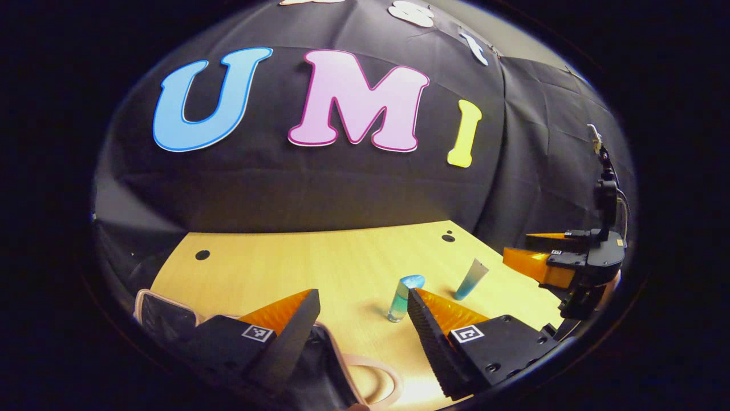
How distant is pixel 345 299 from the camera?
0.370 meters

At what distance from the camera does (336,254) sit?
1.714 feet

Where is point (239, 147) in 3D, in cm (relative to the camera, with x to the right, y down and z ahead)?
(-31.5, -17.2, 34.5)

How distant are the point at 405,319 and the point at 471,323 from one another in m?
0.319

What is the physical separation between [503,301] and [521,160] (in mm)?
747

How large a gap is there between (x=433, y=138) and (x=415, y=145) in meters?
0.076

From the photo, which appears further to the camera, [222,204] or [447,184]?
[447,184]

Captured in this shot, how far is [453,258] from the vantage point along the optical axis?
0.565m

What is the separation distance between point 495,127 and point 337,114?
679 mm

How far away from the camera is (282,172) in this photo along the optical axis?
0.435m

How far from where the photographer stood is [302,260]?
0.472 metres

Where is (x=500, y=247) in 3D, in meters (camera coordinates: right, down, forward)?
(0.717, 0.234, 0.801)

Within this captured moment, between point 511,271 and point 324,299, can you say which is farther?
point 511,271

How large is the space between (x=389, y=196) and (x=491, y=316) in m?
0.528

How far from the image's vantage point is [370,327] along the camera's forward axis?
0.300 m

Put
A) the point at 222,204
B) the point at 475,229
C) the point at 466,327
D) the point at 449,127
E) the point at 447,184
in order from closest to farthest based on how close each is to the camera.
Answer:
the point at 466,327
the point at 222,204
the point at 449,127
the point at 447,184
the point at 475,229

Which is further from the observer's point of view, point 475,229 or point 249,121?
point 475,229

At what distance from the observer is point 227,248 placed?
437 mm

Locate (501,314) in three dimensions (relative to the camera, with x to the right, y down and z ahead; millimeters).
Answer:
(350, 315, 311)

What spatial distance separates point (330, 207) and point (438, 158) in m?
0.404

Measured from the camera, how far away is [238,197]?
0.430 meters

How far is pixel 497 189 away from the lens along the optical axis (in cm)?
78.5

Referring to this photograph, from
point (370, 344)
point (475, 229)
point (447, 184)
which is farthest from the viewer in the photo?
point (475, 229)
